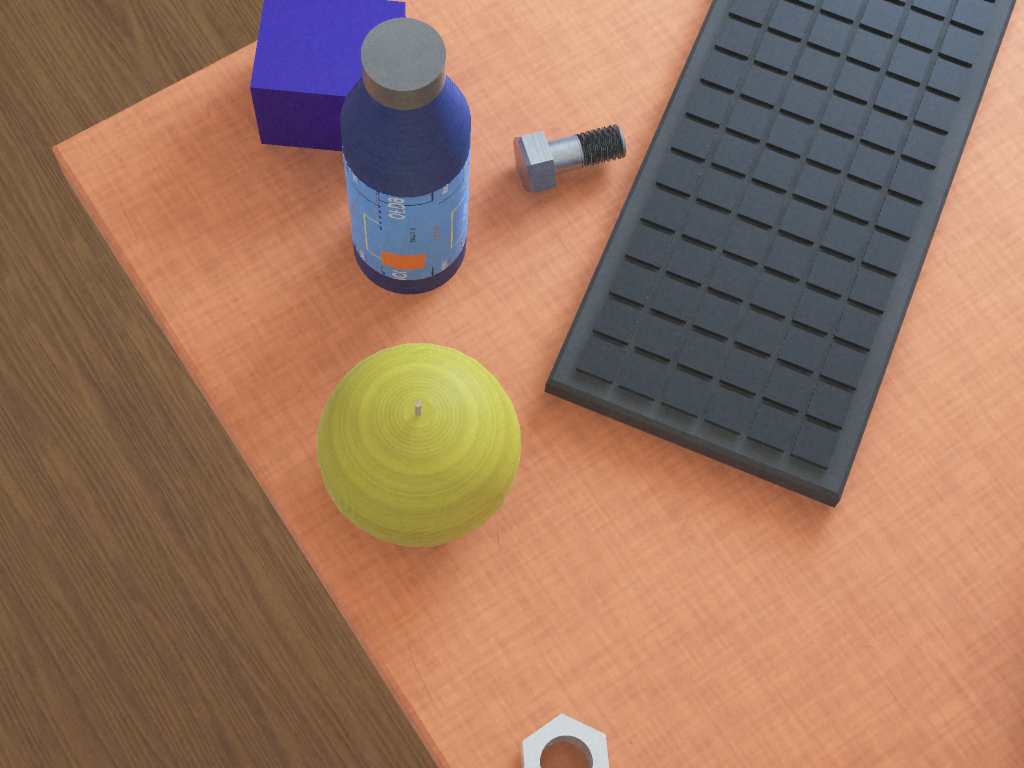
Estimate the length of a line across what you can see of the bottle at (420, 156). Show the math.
True size ≈ 4.8 cm
Edges: (343, 156), (469, 156)
Apparent size = 469 - 343 = 126 px
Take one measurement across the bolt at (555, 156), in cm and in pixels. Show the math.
True size ≈ 4.9 cm
Edges: (516, 166), (624, 140)
Apparent size = √((624 - 516)² + (166 - 140)²) = 111 px
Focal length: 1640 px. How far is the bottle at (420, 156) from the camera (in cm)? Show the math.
Depth = focal length × true size / apparent size = 1640 × 4.8 / 126 = 62.5 cm
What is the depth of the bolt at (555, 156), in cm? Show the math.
Depth = focal length × true size / apparent size = 1640 × 4.9 / 111 = 72.4 cm
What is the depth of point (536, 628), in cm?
65.9
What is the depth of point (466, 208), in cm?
67.3
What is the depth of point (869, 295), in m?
0.699
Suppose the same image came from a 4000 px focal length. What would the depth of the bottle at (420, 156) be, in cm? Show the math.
Depth = focal length × true size / apparent size = 4000 × 4.8 / 126 = 152.4 cm
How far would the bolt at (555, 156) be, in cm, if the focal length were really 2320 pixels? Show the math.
Depth = focal length × true size / apparent size = 2320 × 4.9 / 111 = 102.4 cm
